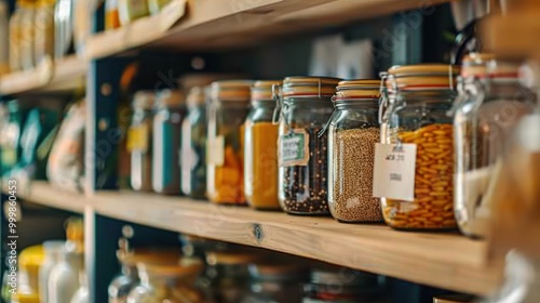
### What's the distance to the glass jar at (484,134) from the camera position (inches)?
It's 59.5 in away.

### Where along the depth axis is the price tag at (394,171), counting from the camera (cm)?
Depth: 164.0 cm.

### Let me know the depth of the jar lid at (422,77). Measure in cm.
That's 164.2 cm.

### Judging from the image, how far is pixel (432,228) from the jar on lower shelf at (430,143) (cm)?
Around 10.0 cm, point to point.

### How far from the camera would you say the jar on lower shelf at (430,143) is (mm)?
It's roughly 1618 mm from the lens.

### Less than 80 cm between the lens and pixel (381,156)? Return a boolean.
false

